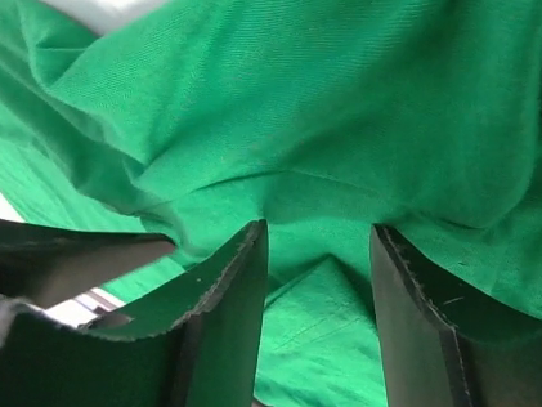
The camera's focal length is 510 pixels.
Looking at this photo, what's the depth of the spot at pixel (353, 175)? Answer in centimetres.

15.5

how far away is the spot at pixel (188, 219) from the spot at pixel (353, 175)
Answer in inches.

3.9

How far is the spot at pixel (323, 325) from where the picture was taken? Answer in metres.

0.214

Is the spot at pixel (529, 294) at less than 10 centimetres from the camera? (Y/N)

N

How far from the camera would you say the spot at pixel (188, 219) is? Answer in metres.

0.230

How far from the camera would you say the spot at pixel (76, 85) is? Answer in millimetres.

200

